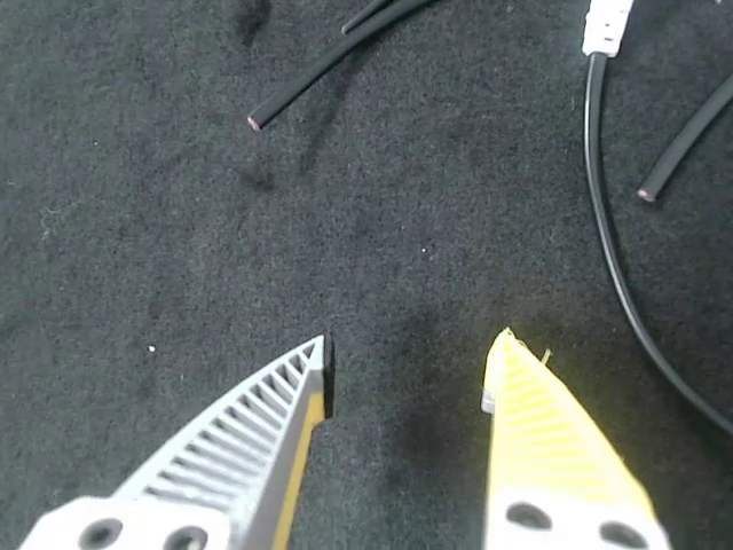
### What's the 3D distance the point at 33,195 to the white plug located at 607,23? I need it in millimeters. Reply in plain English.
Between the point at 33,195 and the white plug located at 607,23, the distance is 200 mm.

### How far back from the lens is the white plug located at 607,23? I need it in millimeters. Reply in plain English.
The white plug located at 607,23 has a depth from the camera of 147 mm.

### Camera distance of the point at 273,445? I need it in millimeters. Reply in plain English.
Seen from the camera, the point at 273,445 lies at a depth of 90 mm.

### Compute the depth of the point at 639,182 in camera coordinates. I need it in millimeters. Reply in plain English.
The depth of the point at 639,182 is 145 mm.

### What distance is there between the point at 722,125 and the point at 273,445? I need it in millimeters. Reply in plain English.
Measured point to point, the point at 722,125 and the point at 273,445 are 144 mm apart.

### Can you tell if the point at 722,125 is closer to the camera than the point at 70,303?
yes

